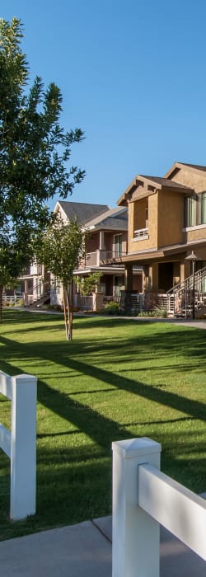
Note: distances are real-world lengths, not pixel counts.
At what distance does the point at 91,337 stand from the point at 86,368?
6141mm

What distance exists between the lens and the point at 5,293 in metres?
57.6

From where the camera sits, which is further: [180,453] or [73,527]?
[180,453]

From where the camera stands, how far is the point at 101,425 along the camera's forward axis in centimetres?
570

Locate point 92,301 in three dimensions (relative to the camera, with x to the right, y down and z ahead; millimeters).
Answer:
(-651, 807, 30453)

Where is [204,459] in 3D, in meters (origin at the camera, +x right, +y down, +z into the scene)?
(0.96, 1.62, 4.56)

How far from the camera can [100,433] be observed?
542 centimetres

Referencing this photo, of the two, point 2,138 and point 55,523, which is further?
point 2,138

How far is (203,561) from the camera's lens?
2871 mm

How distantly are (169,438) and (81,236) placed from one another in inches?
421

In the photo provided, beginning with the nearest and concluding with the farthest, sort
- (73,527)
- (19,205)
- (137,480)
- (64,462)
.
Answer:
1. (137,480)
2. (73,527)
3. (64,462)
4. (19,205)

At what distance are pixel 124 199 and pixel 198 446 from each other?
990 inches

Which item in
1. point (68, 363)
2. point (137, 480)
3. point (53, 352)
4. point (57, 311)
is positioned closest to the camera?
point (137, 480)

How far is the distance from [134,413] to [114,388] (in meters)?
1.54

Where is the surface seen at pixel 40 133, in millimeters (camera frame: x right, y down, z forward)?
(-989, -2455, 7660)

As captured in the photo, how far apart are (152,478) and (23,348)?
12.0 meters

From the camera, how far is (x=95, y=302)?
97.3 feet

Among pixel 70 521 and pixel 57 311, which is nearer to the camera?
pixel 70 521

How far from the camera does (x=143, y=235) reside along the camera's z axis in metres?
27.3

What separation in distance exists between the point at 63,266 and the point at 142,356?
15.8 ft

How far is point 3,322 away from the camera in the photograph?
79.8ft

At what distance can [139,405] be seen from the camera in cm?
665

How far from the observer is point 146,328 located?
16828 mm
